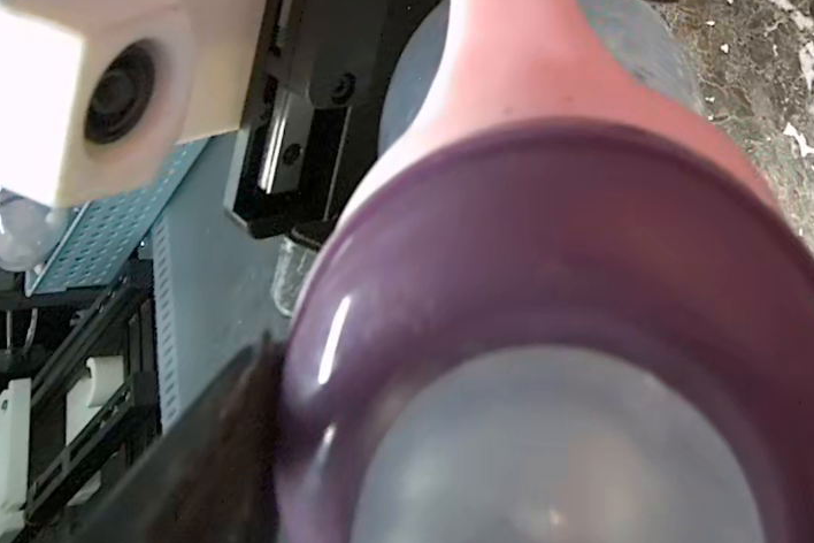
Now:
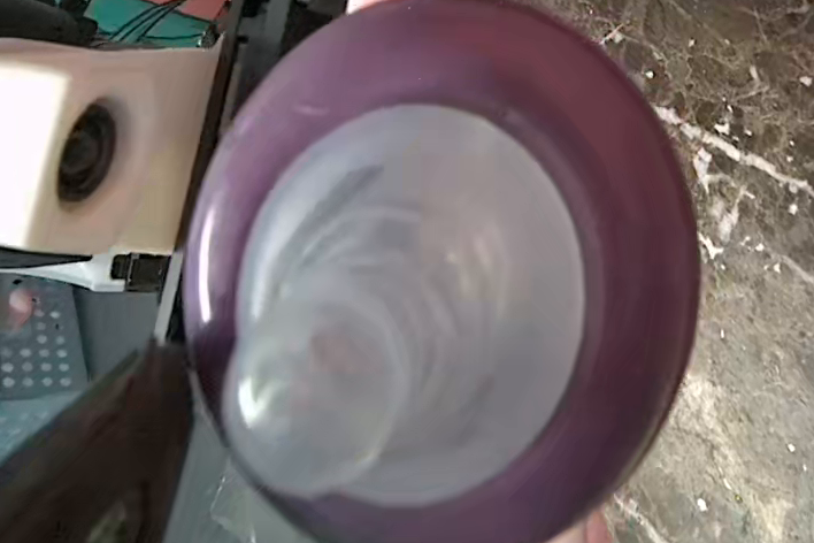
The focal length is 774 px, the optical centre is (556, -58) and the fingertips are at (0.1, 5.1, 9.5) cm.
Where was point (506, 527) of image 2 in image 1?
out of view
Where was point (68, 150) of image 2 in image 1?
[98, 98]
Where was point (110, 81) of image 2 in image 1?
[140, 28]
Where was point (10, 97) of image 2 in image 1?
[30, 52]
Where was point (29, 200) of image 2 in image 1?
[56, 161]
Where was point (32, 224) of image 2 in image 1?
[61, 183]
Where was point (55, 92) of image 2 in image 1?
[75, 53]
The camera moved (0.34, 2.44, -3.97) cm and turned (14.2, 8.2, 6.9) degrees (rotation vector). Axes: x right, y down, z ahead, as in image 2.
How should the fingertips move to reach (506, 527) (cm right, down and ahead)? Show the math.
Same point in image 1: out of view, so can't triangulate
Depth by eye ≈ 8.1 cm
Right of the camera ≈ -0.5 cm
Down from the camera ≈ 5.7 cm
From the fingertips = (right, down, depth) - fingertips = (-0.5, 5.7, 8.1) - (0.1, 5.1, 9.5) = (-0.6, 0.6, -1.4) cm
Would closing now pinch that exact spot? yes
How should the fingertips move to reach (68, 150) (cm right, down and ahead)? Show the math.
Same point in image 1: (98, 98)
Lens distortion: small
Without the rotation = (98, 98) rotated by (-14.2, -8.2, -6.9) degrees = (-86, 420)
Parallax in y = 420 - 150 = 270 px
Pixels from centre = 420 - (-58) = 478 px
Depth = (focal length · move down - pixels from centre · move ahead) / parallax = (774 · 2.44 - 478 · (-3.97)) / 270 = (1888.56 - (-1897.66)) / 270 = 3786.22 / 270 = 14.0 cm
Right of the camera ≈ -8.8 cm
Down from the camera ≈ 3.5 cm
From the fingertips = (right, down, depth) - fingertips = (-8.8, 3.5, 14.0) - (0.1, 5.1, 9.5) = (-8.9, -1.6, 4.5) cm
Would closing now pinch that exact spot? no
